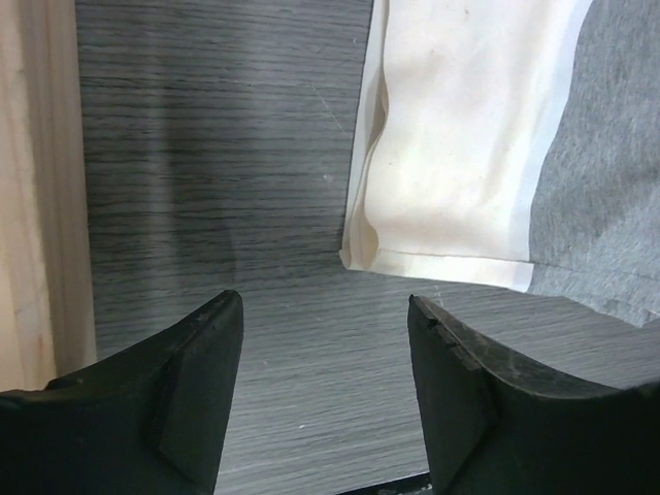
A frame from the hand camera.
Q: In 3D, how far are the fingertips from the grey cloth at (x=648, y=206)? Answer in meters. Tell me briefly.
A: 0.153 m, roughly.
